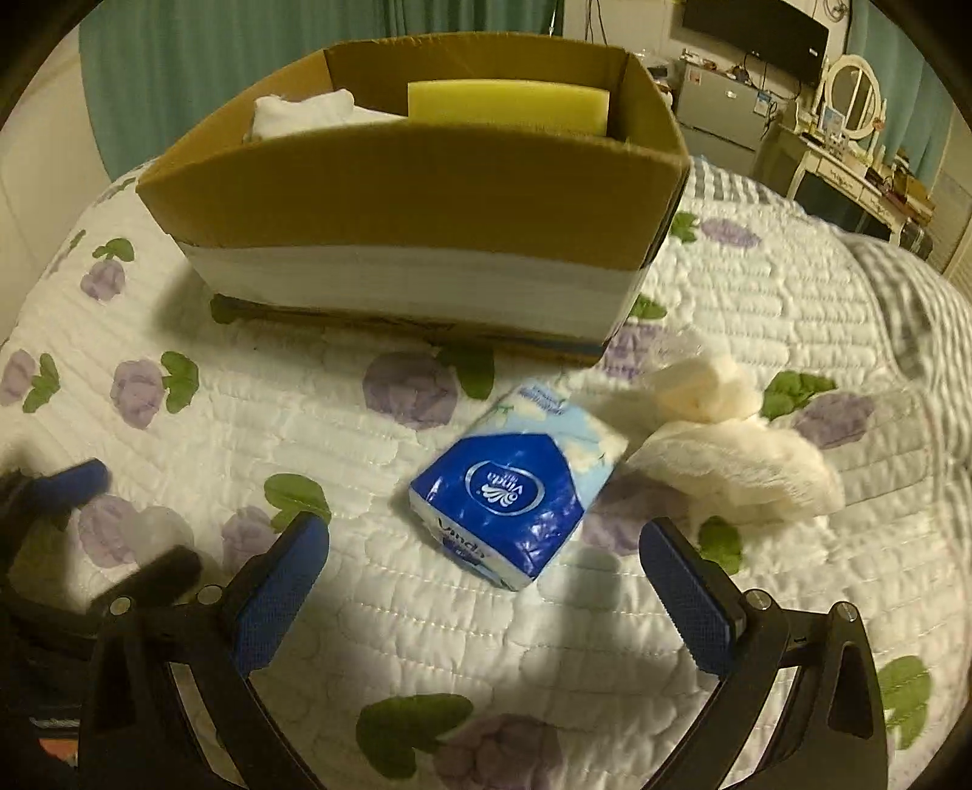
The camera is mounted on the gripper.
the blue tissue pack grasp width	5.1 cm
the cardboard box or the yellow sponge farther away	The yellow sponge
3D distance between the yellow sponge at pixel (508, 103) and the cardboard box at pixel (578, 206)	11.3 cm
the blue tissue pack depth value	12.0 cm
